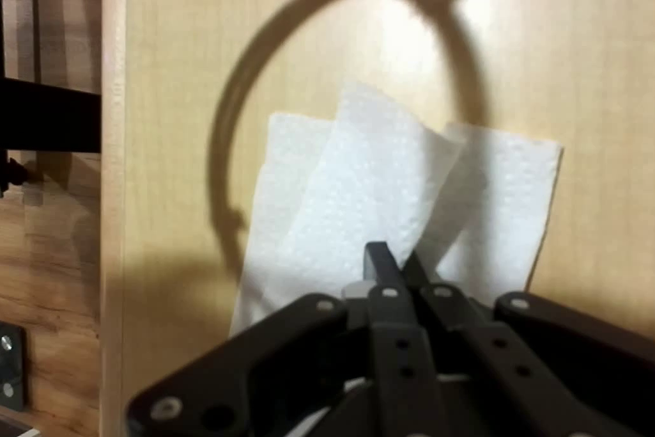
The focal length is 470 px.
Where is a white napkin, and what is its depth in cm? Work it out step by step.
Location: (363, 181)
Edge pixels: (254, 200), (536, 253)
Size in pixels = √((536 − 254)² + (253 − 200)²) = 287 px
Physical size ≈ 10.9 cm
Distance = focal length × physical size / size in pixels = 470 × 10.9 / 287 = 17.9 cm
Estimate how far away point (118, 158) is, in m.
0.23
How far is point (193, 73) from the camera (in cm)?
20.6
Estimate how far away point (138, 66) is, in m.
0.22
